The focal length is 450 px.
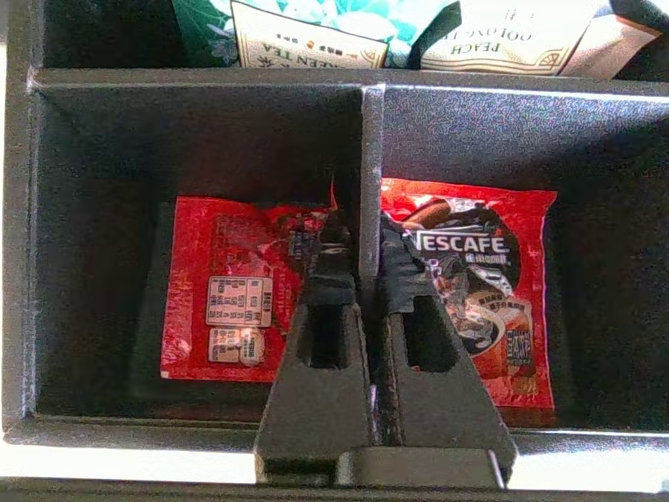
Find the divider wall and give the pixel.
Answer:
(370,139)

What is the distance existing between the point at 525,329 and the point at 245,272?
119 millimetres

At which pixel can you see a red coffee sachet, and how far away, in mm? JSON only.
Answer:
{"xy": [219, 286], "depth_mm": 187}

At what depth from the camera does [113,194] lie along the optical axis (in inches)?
6.44

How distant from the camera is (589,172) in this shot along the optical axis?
179 mm

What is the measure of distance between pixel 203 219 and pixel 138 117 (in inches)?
2.46

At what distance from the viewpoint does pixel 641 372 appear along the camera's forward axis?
0.158 m

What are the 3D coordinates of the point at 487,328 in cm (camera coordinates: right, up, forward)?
(6.3, -3.2, 18.8)

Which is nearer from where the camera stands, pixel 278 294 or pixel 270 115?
pixel 270 115

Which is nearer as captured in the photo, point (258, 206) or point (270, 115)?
point (270, 115)

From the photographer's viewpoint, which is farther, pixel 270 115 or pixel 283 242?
pixel 283 242

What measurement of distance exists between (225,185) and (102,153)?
0.047m

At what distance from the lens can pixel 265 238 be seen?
0.635 feet

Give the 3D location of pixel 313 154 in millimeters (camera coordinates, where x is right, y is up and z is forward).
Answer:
(-7, 34, 159)

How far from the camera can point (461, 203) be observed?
0.642 ft

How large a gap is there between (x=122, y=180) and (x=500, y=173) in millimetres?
150

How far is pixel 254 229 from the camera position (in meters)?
0.194

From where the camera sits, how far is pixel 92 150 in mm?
151

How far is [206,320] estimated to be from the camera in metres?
0.183
